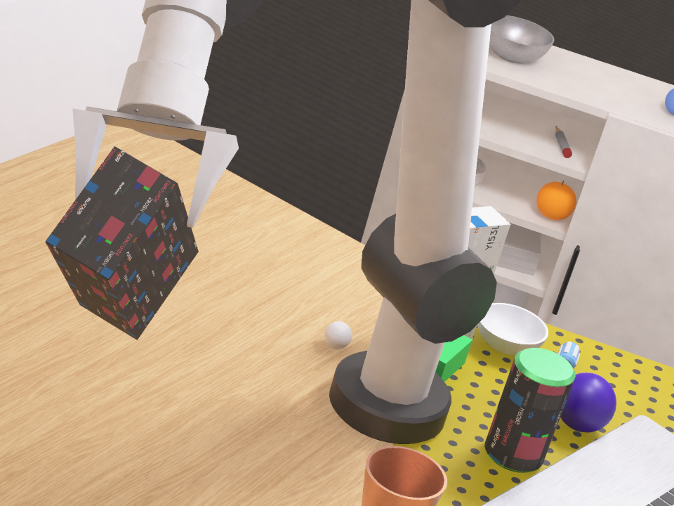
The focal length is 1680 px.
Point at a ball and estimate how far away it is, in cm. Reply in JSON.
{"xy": [589, 403], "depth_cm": 184.9}
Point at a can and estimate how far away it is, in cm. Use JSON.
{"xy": [529, 410], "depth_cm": 175.0}
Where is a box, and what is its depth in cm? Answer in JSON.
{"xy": [124, 242], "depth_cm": 140.6}
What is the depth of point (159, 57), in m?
1.52
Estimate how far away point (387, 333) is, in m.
1.76
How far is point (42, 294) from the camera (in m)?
1.87
